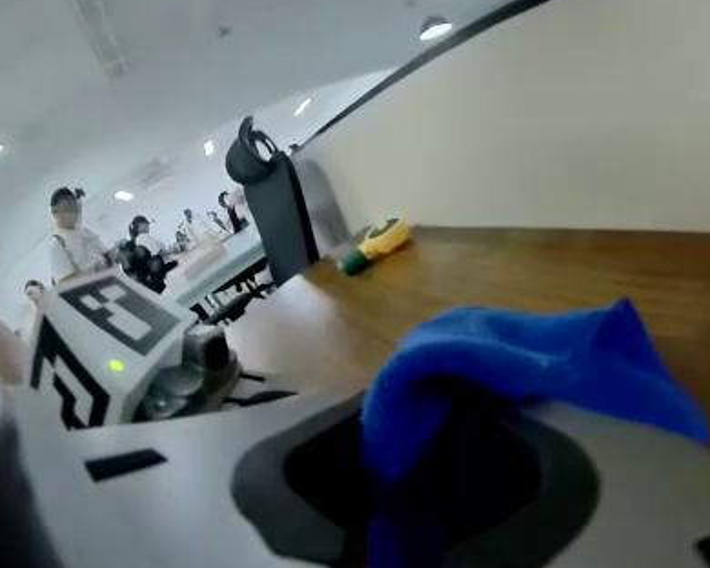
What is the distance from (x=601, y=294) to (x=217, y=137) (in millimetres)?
4694

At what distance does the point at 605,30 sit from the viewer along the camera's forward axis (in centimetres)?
11.0

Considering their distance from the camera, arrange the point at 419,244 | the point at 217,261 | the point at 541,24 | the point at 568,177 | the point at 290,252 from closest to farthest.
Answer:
the point at 541,24 → the point at 568,177 → the point at 419,244 → the point at 290,252 → the point at 217,261

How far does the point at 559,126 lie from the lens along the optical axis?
20.4 centimetres

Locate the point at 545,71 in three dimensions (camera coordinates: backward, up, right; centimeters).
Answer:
(-18.0, 21.2, 18.2)

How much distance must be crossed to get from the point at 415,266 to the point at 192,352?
1.041 ft

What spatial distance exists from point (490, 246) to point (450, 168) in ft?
0.452

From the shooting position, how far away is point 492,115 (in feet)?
0.860

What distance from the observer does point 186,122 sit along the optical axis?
3319 mm

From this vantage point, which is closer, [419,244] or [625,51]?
[625,51]

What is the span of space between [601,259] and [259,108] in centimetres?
459.0

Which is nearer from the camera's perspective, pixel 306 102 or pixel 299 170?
pixel 299 170

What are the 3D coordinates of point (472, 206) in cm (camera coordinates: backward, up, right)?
(-38.1, 11.7, 17.7)

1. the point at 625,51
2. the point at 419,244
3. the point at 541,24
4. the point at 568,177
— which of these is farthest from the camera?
the point at 419,244

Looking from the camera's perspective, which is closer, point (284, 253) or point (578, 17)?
point (578, 17)

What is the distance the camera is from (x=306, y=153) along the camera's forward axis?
76.5 cm

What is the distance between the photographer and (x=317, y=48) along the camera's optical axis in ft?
10.621

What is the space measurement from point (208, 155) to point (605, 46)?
5189 mm

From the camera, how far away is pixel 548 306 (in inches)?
8.22

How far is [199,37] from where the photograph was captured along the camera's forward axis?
2582 mm

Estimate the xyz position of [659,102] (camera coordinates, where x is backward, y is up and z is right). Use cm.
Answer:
(-11.0, 14.9, 25.3)

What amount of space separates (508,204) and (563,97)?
0.161m

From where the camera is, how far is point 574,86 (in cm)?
16.6
